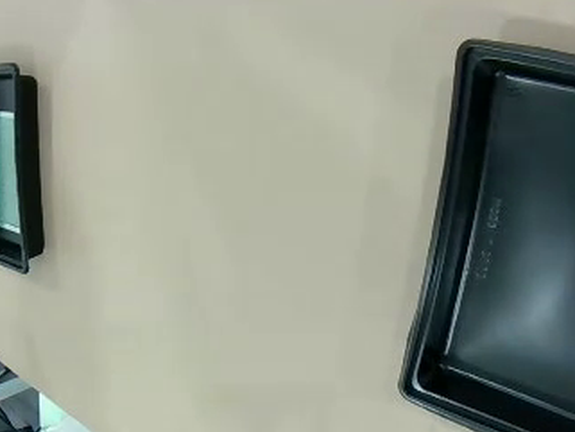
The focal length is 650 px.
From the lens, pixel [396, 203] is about 35.8 cm away.
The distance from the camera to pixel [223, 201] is 43.2 cm.
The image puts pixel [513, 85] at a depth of 30.7 cm.
